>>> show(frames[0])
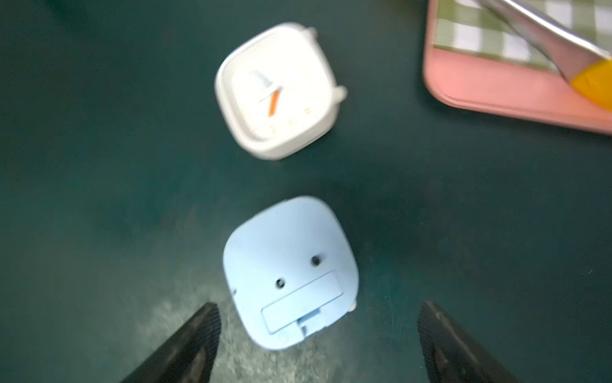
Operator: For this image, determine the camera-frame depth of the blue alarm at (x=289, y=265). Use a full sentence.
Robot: The image puts the blue alarm at (x=289, y=265) at a depth of 176mm.
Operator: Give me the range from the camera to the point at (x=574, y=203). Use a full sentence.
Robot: Seen from the camera, the point at (x=574, y=203) lies at a depth of 216mm.
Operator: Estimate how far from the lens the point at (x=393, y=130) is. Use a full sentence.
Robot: Measured from the camera, the point at (x=393, y=130) is 227mm away.
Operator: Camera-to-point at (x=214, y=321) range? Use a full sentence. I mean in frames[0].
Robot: Relative to the camera, the point at (x=214, y=321) sits at a depth of 96mm.
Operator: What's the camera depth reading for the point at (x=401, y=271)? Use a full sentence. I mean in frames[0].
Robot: The point at (x=401, y=271) appears at a camera distance of 208mm.
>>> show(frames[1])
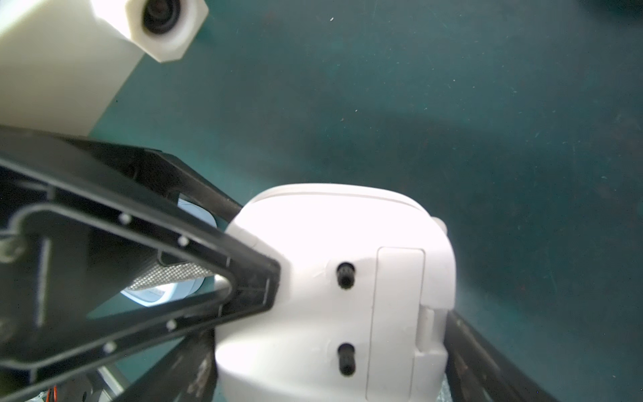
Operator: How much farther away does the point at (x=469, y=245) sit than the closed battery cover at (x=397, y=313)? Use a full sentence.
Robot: The depth gap between the closed battery cover at (x=397, y=313) and the farther point at (x=469, y=245) is 86mm.
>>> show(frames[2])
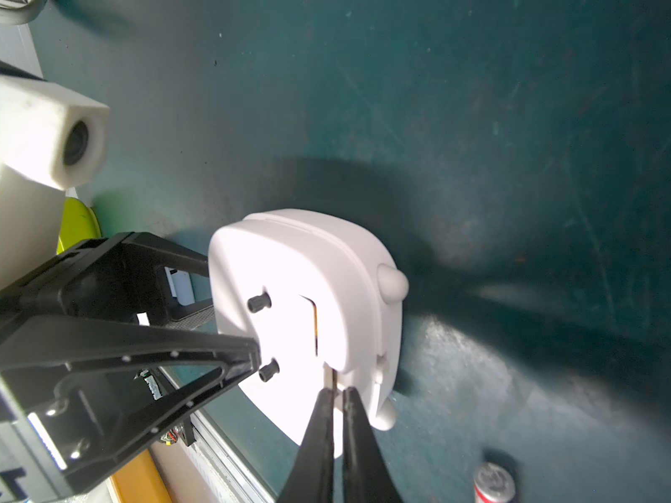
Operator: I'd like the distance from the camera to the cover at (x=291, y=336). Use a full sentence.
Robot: The depth of the cover at (x=291, y=336) is 115mm.
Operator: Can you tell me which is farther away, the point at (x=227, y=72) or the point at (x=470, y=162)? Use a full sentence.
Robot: Given the point at (x=227, y=72) and the point at (x=470, y=162), the farther one from the lens is the point at (x=227, y=72).
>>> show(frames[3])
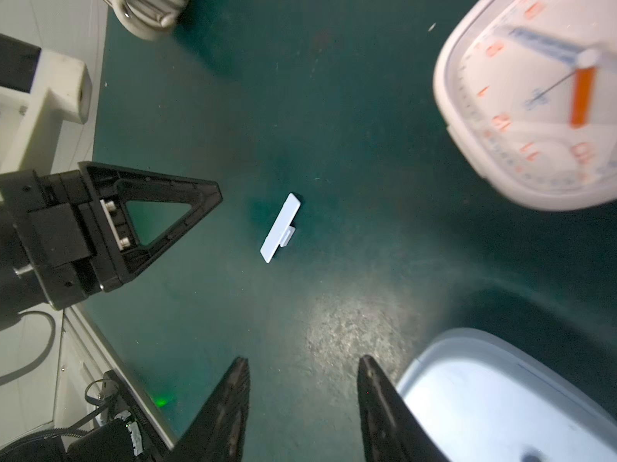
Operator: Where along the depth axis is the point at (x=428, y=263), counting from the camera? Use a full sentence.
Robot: The camera is separated from the point at (x=428, y=263) by 162mm.
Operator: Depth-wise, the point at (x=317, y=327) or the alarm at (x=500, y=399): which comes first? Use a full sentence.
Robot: Comparing the point at (x=317, y=327) and the alarm at (x=500, y=399), the smaller distance from the camera belongs to the alarm at (x=500, y=399).
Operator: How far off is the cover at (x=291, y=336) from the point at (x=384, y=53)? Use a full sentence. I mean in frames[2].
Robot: The point at (x=384, y=53) and the cover at (x=291, y=336) are 105mm apart.
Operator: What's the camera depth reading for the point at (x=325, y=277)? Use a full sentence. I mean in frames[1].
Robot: Along the camera's viewing axis, the point at (x=325, y=277) is 76mm out.
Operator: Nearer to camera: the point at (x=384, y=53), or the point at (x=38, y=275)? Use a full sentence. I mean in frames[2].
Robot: Of the point at (x=384, y=53) and the point at (x=38, y=275), the lower depth value goes to the point at (x=384, y=53).
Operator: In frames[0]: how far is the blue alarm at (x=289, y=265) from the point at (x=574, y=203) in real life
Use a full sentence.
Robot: The segment joining the point at (x=574, y=203) and the blue alarm at (x=289, y=265) has a length of 277mm.
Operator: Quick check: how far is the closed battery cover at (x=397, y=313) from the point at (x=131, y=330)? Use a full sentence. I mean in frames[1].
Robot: The straight-line distance between the closed battery cover at (x=397, y=313) and the point at (x=131, y=330) is 80mm.
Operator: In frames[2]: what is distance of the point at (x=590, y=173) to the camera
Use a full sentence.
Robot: The point at (x=590, y=173) lies at roughly 75mm from the camera.
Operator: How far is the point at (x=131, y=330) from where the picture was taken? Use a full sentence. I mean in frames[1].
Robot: The distance between the lens and the point at (x=131, y=330) is 63mm.
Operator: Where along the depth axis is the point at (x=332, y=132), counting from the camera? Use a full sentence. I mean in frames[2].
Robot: As far as I can tell, the point at (x=332, y=132) is 122mm from the camera.
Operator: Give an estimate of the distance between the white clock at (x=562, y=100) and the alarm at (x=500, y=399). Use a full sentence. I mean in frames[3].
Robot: The straight-line distance between the white clock at (x=562, y=100) and the alarm at (x=500, y=399) is 116mm.
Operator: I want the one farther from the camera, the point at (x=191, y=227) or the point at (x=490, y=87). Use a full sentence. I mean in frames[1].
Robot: Checking the point at (x=191, y=227) against the point at (x=490, y=87), the farther from the camera turns out to be the point at (x=490, y=87).
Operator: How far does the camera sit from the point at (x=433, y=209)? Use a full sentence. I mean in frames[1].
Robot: In camera coordinates, the point at (x=433, y=209) has a depth of 173mm.
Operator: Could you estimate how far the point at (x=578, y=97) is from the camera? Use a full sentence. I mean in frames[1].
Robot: The depth of the point at (x=578, y=97) is 155mm.
